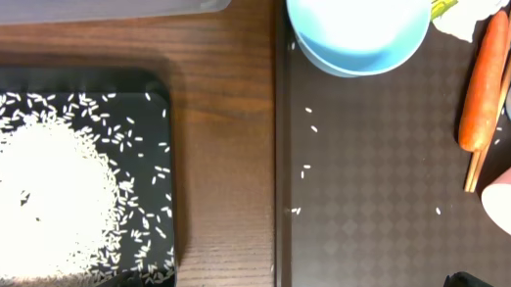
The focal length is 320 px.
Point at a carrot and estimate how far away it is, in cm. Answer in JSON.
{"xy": [478, 121], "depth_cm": 28.9}
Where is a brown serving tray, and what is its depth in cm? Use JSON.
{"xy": [371, 249], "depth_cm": 30.2}
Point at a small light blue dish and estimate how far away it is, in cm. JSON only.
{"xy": [360, 35], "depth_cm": 29.3}
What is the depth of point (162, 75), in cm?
27.6
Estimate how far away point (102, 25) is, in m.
0.269
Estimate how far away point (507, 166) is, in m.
0.321
